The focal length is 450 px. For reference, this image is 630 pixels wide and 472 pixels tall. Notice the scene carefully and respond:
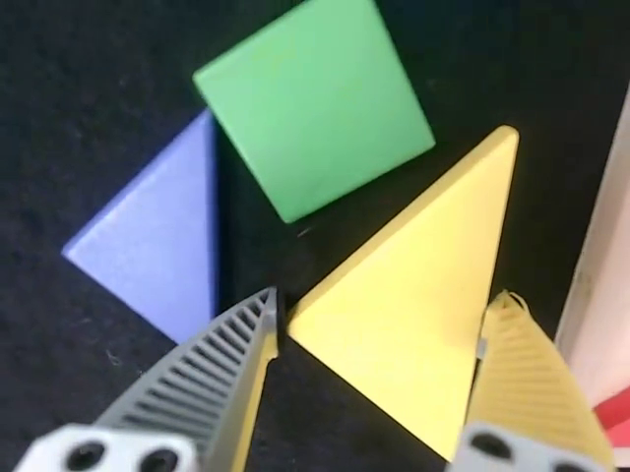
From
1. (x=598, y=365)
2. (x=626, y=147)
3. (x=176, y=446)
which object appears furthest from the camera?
(x=598, y=365)

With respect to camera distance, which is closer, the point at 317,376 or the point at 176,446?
the point at 176,446

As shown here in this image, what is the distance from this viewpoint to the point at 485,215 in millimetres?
101

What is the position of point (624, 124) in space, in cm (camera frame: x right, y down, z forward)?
(6.7, -2.2, 9.3)

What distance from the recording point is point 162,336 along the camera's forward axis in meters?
0.118

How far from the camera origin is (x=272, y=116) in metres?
0.089

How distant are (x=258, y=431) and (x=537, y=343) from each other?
81 mm

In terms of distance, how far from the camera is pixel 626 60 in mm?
90

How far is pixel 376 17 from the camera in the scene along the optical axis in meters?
0.082

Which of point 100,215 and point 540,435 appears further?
point 100,215

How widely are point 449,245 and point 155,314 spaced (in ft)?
0.238

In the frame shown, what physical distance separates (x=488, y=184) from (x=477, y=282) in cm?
2.5

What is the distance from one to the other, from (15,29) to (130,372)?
86 mm

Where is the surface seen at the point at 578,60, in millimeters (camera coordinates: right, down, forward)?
(55, -34, 90)

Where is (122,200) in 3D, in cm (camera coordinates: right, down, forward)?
(-3.9, -0.7, 9.8)

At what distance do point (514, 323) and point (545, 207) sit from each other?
28 mm

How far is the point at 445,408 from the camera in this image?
0.412ft

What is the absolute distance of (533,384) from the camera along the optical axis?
0.090m

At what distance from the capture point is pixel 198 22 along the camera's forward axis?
8.7 cm

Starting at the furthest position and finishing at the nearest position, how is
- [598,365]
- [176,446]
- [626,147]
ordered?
[598,365]
[626,147]
[176,446]

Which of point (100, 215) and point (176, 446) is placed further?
point (100, 215)

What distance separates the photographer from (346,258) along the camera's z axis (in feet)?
0.367

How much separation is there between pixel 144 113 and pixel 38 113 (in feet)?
0.072
